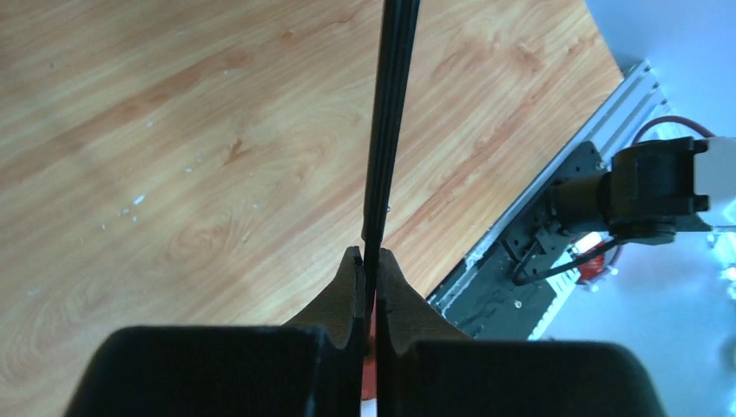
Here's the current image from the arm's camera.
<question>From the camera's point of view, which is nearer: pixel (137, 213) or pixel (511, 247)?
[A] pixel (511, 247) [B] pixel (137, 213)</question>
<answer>B</answer>
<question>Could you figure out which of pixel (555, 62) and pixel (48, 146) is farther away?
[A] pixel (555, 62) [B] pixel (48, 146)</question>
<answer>A</answer>
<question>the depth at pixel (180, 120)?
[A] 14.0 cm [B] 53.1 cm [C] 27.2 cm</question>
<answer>C</answer>
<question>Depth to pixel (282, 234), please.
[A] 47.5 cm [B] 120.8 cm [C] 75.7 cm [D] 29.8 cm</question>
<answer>D</answer>
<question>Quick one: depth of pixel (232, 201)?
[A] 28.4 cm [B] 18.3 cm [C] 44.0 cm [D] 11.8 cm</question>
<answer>A</answer>
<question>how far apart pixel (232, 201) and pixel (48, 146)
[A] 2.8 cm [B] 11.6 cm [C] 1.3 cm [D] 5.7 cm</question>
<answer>B</answer>
